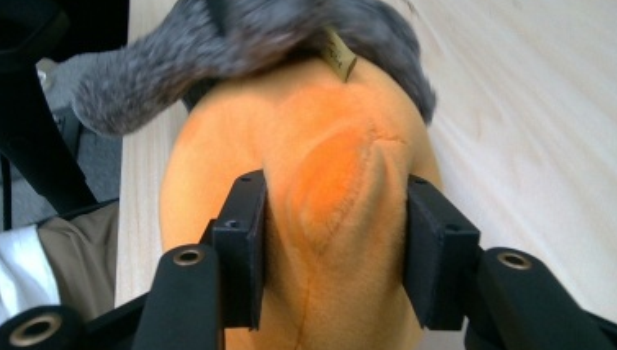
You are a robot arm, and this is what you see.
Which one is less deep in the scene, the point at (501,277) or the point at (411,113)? The point at (501,277)
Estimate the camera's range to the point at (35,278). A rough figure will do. About 27 cm
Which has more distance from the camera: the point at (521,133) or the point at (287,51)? The point at (521,133)
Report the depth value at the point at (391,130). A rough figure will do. About 9 cm
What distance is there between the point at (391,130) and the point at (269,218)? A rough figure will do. About 4 cm
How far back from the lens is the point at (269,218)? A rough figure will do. About 9 cm
